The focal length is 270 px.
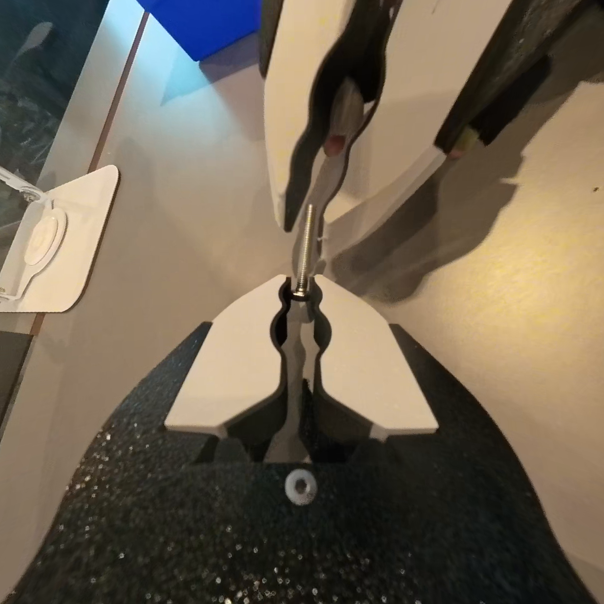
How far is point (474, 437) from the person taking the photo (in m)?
0.063

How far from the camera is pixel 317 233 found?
0.155 m

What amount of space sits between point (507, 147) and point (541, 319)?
0.080m

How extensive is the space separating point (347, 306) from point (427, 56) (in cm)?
7.6

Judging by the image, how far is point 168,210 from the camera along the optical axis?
9.12 inches

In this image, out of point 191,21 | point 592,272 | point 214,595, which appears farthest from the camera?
point 191,21

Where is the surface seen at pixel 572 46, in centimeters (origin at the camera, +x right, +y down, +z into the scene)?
(12.3, -11.7, 12.3)

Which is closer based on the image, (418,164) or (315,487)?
(315,487)

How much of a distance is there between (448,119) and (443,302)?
72 mm

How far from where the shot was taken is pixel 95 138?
349 mm

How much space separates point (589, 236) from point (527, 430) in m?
0.076

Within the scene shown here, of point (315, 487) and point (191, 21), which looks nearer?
point (315, 487)

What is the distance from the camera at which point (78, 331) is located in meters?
0.244

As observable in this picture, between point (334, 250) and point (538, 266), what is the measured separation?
0.081 m

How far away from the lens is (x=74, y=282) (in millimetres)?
264

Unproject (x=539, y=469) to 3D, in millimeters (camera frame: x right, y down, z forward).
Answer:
(80, 56, 94)

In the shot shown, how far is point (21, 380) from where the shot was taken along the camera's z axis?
0.272 meters

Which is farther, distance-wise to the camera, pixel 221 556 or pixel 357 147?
pixel 357 147

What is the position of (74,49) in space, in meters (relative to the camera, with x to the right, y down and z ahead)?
(-0.687, -0.764, 0.798)

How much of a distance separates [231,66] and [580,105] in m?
0.263

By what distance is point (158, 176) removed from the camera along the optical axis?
10.01 inches

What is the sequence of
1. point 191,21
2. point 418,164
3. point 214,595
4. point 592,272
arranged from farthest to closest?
point 191,21
point 592,272
point 418,164
point 214,595

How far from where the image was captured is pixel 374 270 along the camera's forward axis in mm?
138
